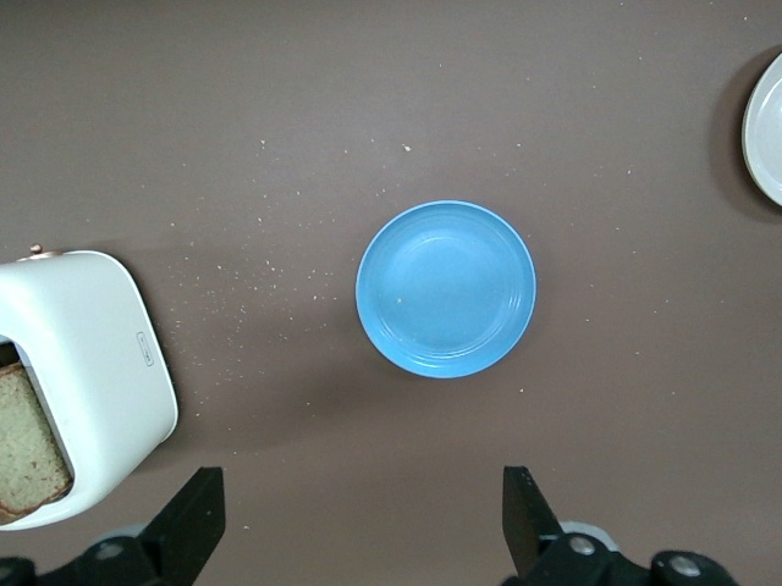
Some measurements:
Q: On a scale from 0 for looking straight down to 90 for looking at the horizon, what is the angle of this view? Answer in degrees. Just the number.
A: 10
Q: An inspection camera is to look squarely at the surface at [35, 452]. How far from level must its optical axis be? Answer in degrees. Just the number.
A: 1
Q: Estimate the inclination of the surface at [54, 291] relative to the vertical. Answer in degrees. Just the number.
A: 2
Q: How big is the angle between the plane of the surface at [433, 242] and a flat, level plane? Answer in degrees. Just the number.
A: 3
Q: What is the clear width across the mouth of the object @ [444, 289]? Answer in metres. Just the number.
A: 0.185
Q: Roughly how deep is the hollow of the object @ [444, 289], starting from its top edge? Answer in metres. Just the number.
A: 0.016
